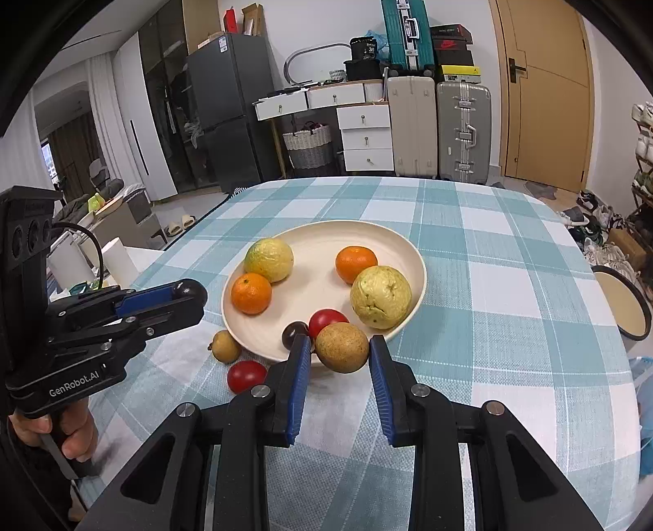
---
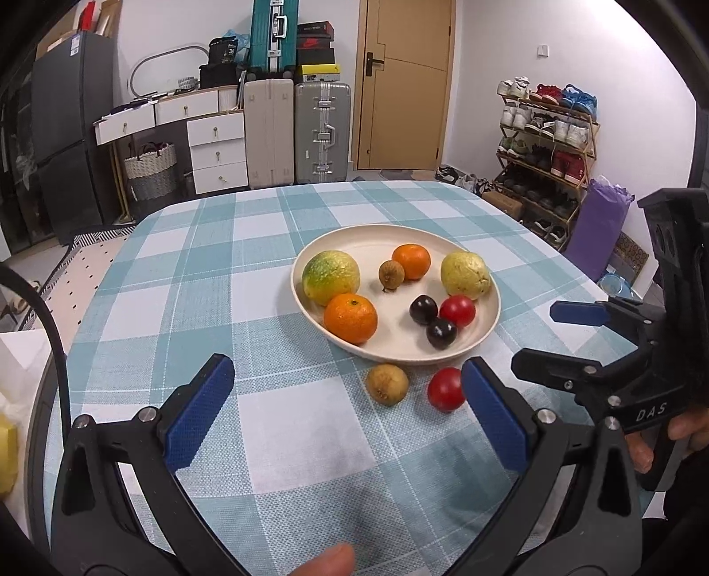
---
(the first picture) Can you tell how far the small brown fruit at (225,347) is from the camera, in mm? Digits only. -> 198
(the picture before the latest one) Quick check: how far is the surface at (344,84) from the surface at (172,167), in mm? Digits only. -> 2136
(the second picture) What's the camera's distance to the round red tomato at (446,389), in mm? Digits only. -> 180
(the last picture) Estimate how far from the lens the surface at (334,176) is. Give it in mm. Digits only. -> 1764
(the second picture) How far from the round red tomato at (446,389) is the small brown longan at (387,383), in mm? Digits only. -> 45
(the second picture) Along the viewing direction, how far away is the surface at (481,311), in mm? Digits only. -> 266
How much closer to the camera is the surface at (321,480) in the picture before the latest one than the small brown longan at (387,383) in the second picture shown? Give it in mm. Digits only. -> 64
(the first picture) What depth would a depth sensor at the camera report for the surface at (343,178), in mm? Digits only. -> 548
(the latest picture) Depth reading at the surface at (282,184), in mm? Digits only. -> 1712
